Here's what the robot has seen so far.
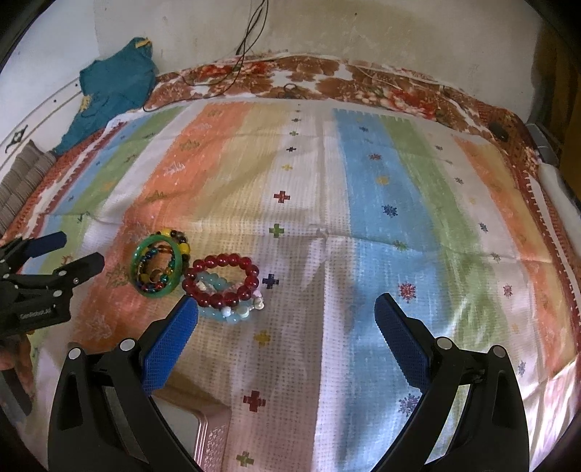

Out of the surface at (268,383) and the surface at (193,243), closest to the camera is the surface at (268,383).
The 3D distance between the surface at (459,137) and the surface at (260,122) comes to 54.1 centimetres.
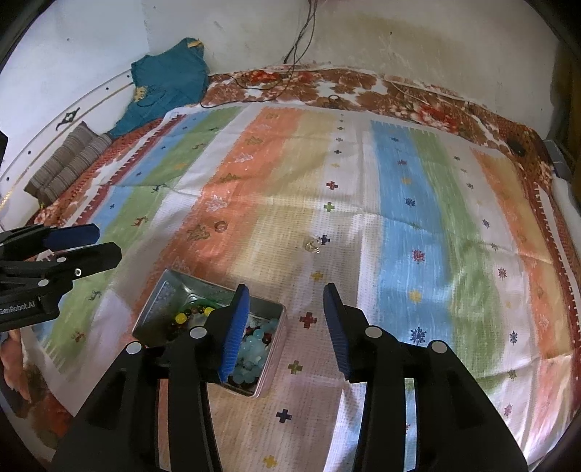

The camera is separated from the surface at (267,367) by 16.2 centimetres.
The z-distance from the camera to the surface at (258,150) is 45.1 centimetres.
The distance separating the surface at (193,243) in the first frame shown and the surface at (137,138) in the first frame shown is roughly 38.6 centimetres.
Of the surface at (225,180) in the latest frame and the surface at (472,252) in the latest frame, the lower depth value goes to the surface at (472,252) in the latest frame.
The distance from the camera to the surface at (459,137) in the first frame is 44.6 centimetres.
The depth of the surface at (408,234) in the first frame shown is 24.7 centimetres.
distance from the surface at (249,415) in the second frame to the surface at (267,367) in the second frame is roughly 8.0 centimetres
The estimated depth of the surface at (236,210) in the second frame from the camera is 35.2 centimetres.
